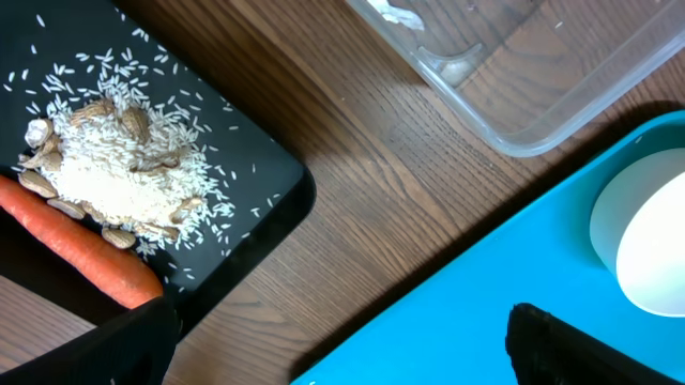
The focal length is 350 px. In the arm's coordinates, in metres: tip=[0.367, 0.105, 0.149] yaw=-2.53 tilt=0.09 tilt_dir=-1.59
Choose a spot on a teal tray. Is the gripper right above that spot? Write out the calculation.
Teal tray: at (431, 342)
Spot straight below the gripper: (332, 156)
Offset right in the image ≈ 0.088 m
Offset up in the image ≈ -0.172 m
Image right, in the arm's axes = (cos(yaw), sin(yaw)) = (cos(-2.53), sin(-2.53)) = (-0.819, -0.574)
Image up, in the arm's axes = (-sin(yaw), cos(yaw)) = (0.574, -0.819)
Move = offset right × image right + offset up × image up = 0.088 × (-0.819, -0.574) + (-0.172) × (0.574, -0.819) = (-0.171, 0.090) m
Goal = tip + move = (0.367, 0.105) + (-0.171, 0.090) = (0.196, 0.195) m
Length of the move = √((-0.171)² + 0.090²) = 0.193 m
Lined up (within 0.02 m)? 0.193 ≥ 0.02, so no
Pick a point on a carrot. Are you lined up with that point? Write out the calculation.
Carrot: at (112, 268)
Spot straight below the gripper: (332, 156)
Offset right in the image ≈ -0.152 m
Offset up in the image ≈ -0.074 m
Image right, in the arm's axes = (cos(yaw), sin(yaw)) = (cos(-2.53), sin(-2.53)) = (-0.819, -0.574)
Image up, in the arm's axes = (-sin(yaw), cos(yaw)) = (0.574, -0.819)
Move = offset right × image right + offset up × image up = -0.152 × (-0.819, -0.574) + (-0.074) × (0.574, -0.819) = (0.082, 0.148) m
Goal = tip + move = (0.367, 0.105) + (0.082, 0.148) = (0.449, 0.253) m
Length of the move = √(0.082² + 0.148²) = 0.169 m
Lined up (within 0.02 m)? 0.169 ≥ 0.02, so no
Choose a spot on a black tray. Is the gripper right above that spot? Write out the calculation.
Black tray: at (89, 28)
Spot straight below the gripper: (332, 156)
Offset right in the image ≈ -0.140 m
Offset up in the image ≈ 0.079 m
Image right, in the arm's axes = (cos(yaw), sin(yaw)) = (cos(-2.53), sin(-2.53)) = (-0.819, -0.574)
Image up, in the arm's axes = (-sin(yaw), cos(yaw)) = (0.574, -0.819)
Move = offset right × image right + offset up × image up = -0.140 × (-0.819, -0.574) + 0.079 × (0.574, -0.819) = (0.160, 0.016) m
Goal = tip + move = (0.367, 0.105) + (0.160, 0.016) = (0.527, 0.121) m
Length of the move = √(0.160² + 0.016²) = 0.161 m
Lined up (within 0.02 m)? 0.161 ≥ 0.02, so no
